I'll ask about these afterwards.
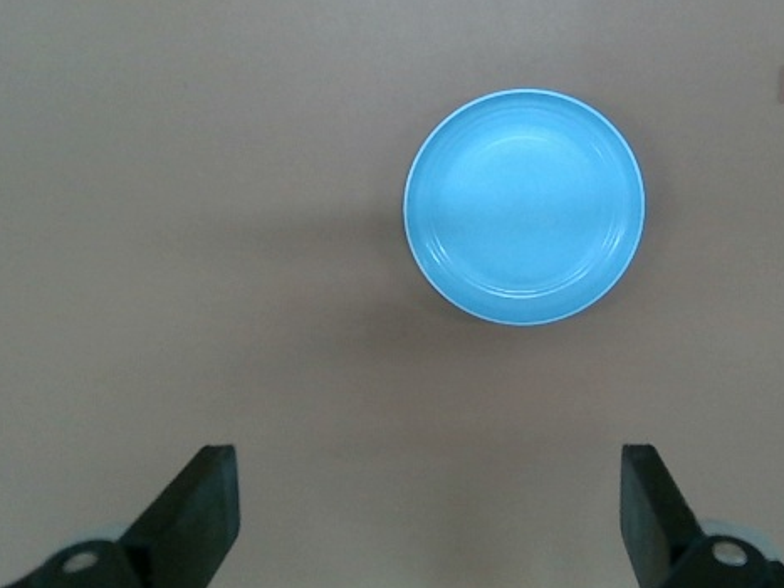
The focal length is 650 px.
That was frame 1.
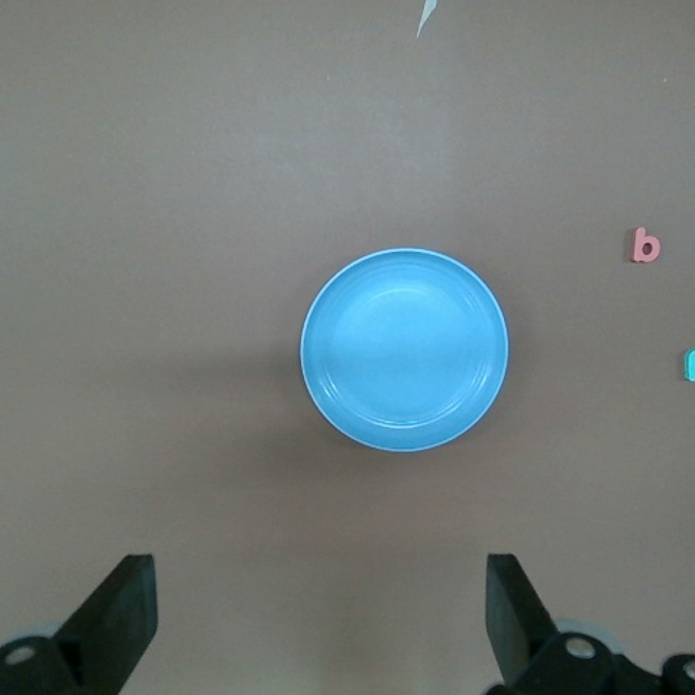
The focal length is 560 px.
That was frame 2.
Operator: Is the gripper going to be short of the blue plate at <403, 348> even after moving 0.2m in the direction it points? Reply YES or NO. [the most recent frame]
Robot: YES.
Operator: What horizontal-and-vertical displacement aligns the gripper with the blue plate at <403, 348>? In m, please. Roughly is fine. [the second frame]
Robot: 0.05 to the right and 0.03 up
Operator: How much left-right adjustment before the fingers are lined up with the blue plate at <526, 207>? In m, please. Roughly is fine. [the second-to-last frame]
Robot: 0.06 to the right
